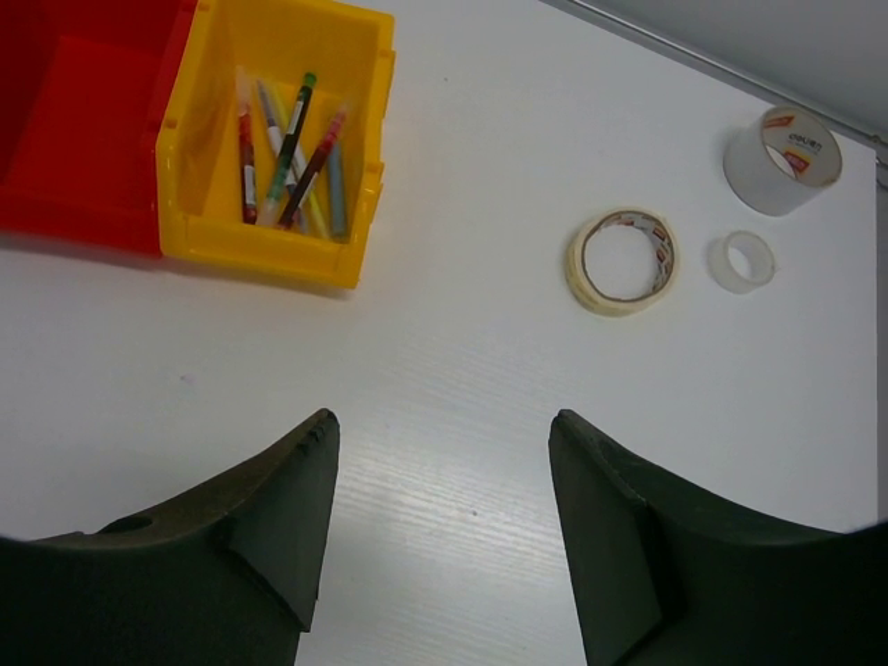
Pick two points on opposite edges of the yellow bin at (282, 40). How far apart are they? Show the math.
Physical size ≈ 11.8 cm
Edges: (167, 113), (379, 152)
Size in the image = √((379 − 167)² + (152 − 113)²) = 216 px
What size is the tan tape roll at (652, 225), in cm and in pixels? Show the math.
Physical size ≈ 8.0 cm
Edges: (601, 217), (643, 308)
Size in the image = √((643 − 601)² + (308 − 217)²) = 100 px
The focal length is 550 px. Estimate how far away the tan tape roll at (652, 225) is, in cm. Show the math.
Depth = focal length × physical size ÷ size in the image = 550 × 8.0 ÷ 100 = 44.0 cm
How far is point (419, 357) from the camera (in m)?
0.375
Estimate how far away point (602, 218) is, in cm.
42.6
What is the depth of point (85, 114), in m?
0.368
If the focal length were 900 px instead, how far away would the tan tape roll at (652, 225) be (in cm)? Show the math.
Depth = focal length × physical size ÷ size in the image = 900 × 8.0 ÷ 100 = 72.0 cm
